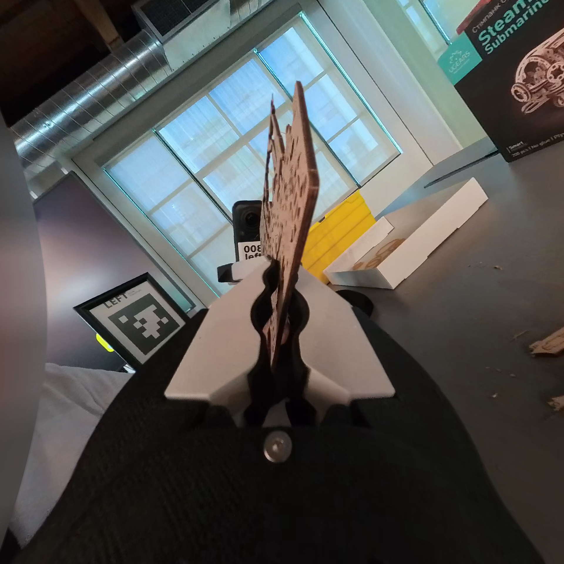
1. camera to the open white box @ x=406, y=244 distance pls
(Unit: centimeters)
27.1cm
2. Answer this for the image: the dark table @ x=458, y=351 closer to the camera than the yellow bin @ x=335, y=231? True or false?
true
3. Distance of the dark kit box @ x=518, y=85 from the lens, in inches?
10.7in
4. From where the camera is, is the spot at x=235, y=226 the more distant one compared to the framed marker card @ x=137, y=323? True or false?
false
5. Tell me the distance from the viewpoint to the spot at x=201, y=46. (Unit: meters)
2.155m
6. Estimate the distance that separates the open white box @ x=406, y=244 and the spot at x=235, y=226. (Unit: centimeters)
20.3cm
